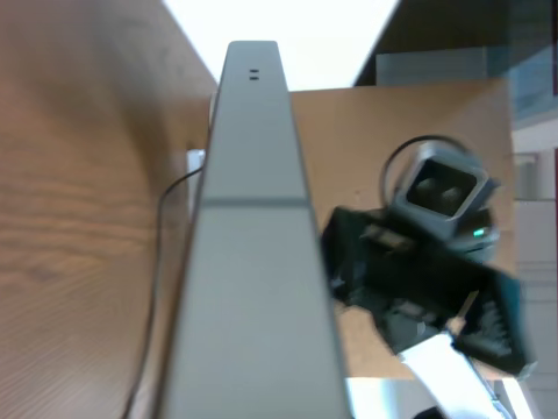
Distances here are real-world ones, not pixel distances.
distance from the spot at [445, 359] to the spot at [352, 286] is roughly 24.7cm
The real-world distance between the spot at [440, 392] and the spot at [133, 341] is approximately 34.3cm.
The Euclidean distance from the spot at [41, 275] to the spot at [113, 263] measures 11.3cm.
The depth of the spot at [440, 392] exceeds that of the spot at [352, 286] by 19.7cm.
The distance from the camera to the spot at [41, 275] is 26.3cm.
